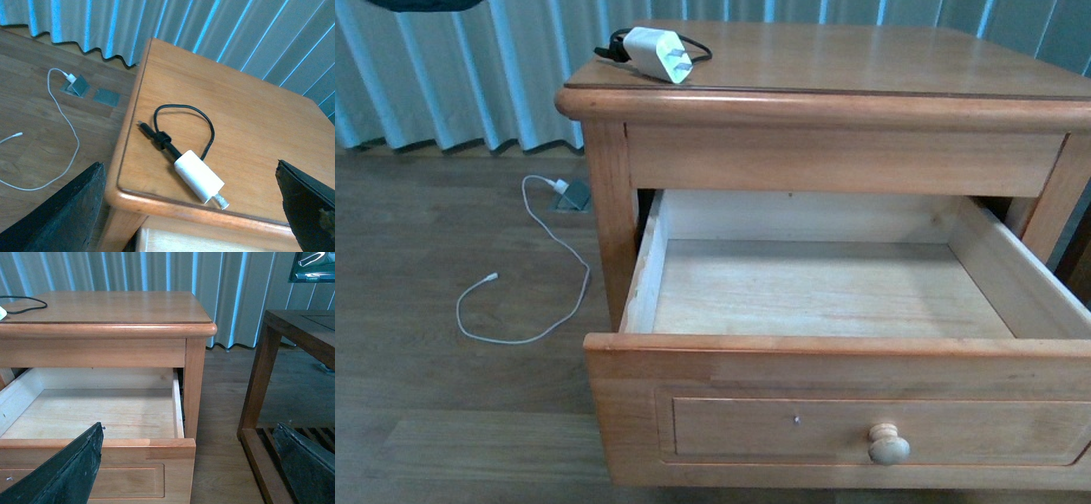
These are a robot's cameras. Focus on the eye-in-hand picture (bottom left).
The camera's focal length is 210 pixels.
Gripper vs the pulled-out drawer at [167, 444] in the camera picture: move up or move down to point straight at it?
Answer: down
how far till the fingertips are even with the pulled-out drawer at [167, 444]
Give it in centimeters.
Answer: 10 cm
